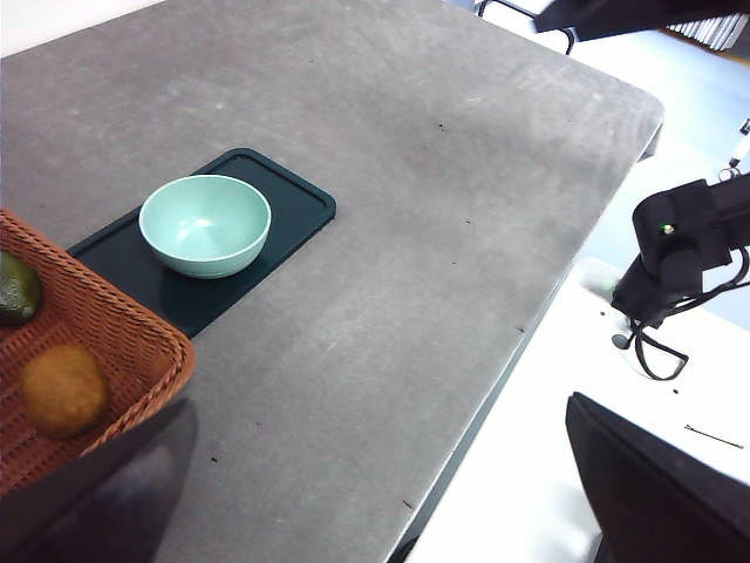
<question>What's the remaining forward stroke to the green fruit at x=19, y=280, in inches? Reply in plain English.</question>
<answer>Counting only the direction the gripper points, the green fruit at x=19, y=280 is ahead of the jaw tips by 12.2 in.</answer>
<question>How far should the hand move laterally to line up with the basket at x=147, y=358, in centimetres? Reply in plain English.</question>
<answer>The lateral shift required before the jaws line up with the basket at x=147, y=358 is 19.6 cm to the left.</answer>
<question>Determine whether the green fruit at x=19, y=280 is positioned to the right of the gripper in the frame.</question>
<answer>no</answer>
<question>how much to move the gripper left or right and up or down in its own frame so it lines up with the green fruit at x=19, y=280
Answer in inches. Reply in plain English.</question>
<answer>To center the green fruit at x=19, y=280 on the tool axis, the gripper moves 11.9 in to the left and 3.3 in down.</answer>
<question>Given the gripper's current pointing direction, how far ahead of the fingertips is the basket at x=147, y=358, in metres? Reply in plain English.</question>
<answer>Looking down the gripper's axis, the fingertips are behind the basket at x=147, y=358 by 0.284 m.</answer>
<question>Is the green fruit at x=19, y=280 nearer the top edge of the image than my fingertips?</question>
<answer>Yes.</answer>
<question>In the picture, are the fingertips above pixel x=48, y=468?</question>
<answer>Yes.</answer>
